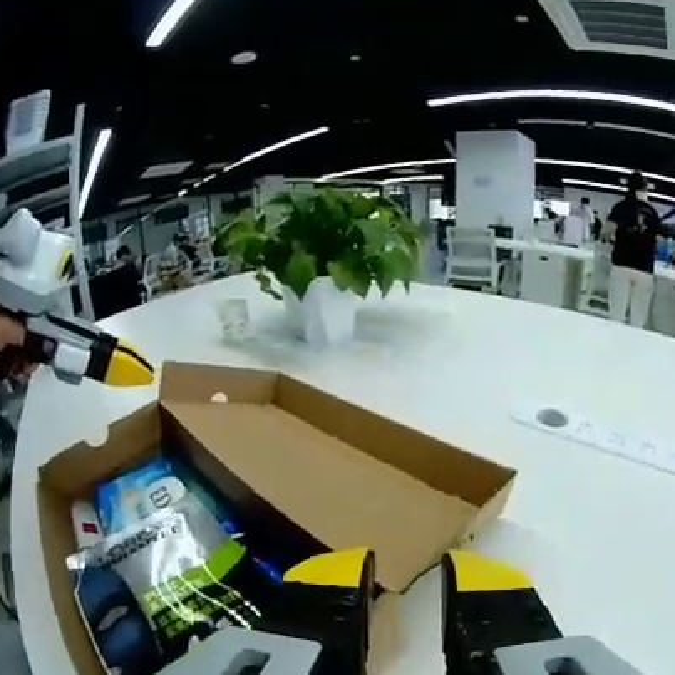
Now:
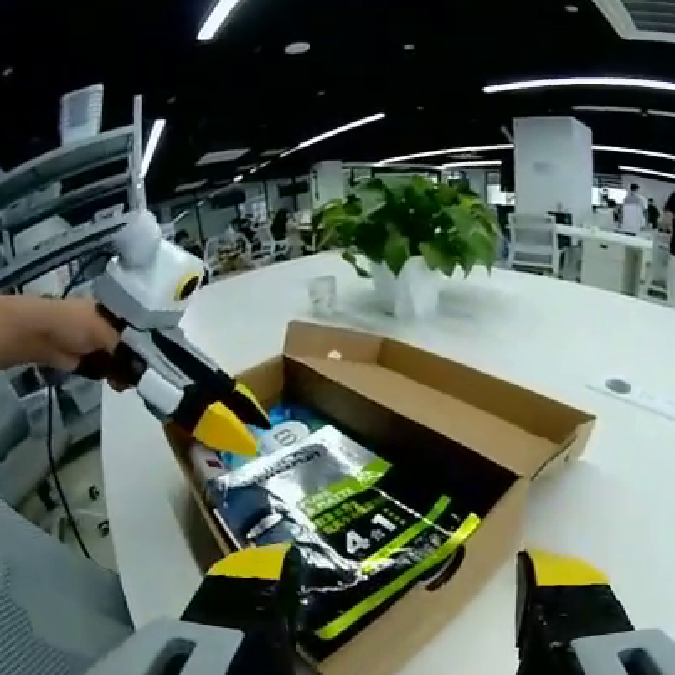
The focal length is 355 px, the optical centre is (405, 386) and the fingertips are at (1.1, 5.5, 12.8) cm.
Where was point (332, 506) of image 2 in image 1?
[176, 602]
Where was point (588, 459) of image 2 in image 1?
[510, 517]
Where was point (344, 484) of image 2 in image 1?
[192, 575]
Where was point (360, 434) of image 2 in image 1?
[229, 500]
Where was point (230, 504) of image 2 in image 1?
[84, 587]
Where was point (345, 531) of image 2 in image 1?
[188, 635]
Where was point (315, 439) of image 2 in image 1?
[175, 510]
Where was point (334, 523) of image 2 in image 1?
[176, 624]
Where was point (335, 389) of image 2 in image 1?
[201, 448]
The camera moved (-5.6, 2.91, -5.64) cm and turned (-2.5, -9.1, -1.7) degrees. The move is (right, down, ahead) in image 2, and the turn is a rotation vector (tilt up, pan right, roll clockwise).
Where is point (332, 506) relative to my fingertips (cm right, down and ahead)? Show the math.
In image 1: (176, 602)
Lens distortion: too large to triangulate
Depth: about 21.4 cm
Right of the camera: about -4.7 cm
Down from the camera: about 7.7 cm
Offset = (right, down, depth) - fingertips = (-4.7, 7.7, 21.4) - (1.1, 5.5, 12.8) = (-5.8, 2.2, 8.6) cm
Between the fingers? no
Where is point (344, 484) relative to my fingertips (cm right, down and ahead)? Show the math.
In image 1: (192, 575)
Lens distortion: too large to triangulate
Depth: about 23.4 cm
Right of the camera: about -4.2 cm
Down from the camera: about 6.8 cm
Offset = (right, down, depth) - fingertips = (-4.2, 6.8, 23.4) - (1.1, 5.5, 12.8) = (-5.3, 1.3, 10.6) cm
Between the fingers? no
